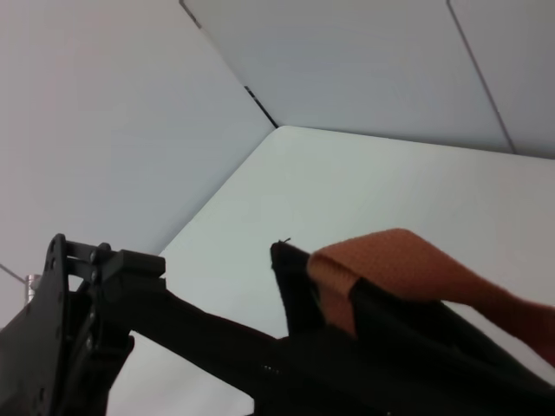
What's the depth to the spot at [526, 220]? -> Approx. 16.8 in.
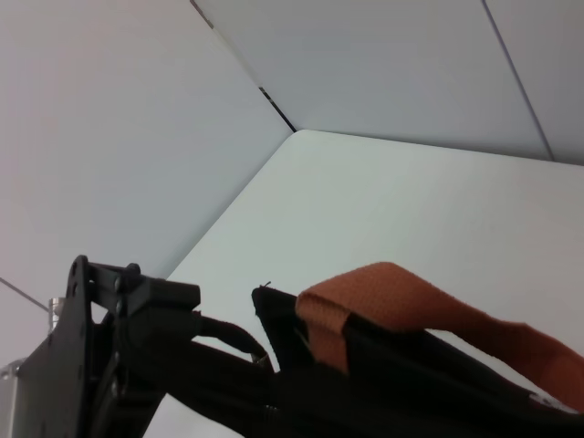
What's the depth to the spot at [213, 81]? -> Approx. 28.6 in.
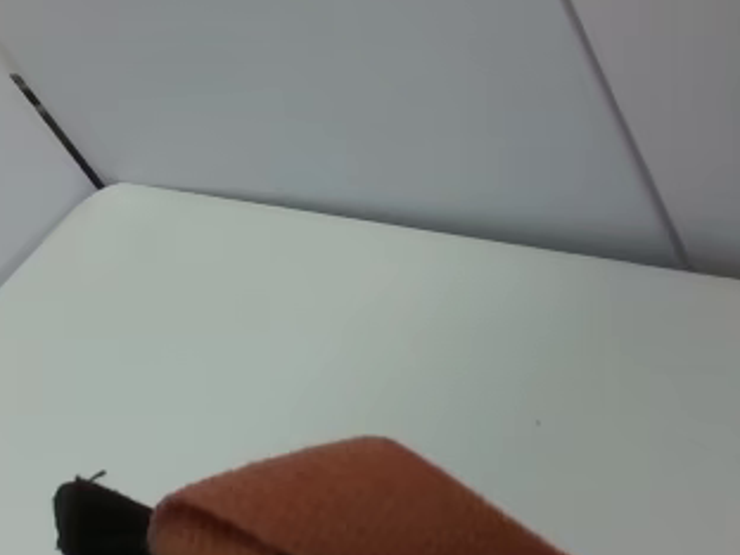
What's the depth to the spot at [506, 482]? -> Approx. 19.7 in.
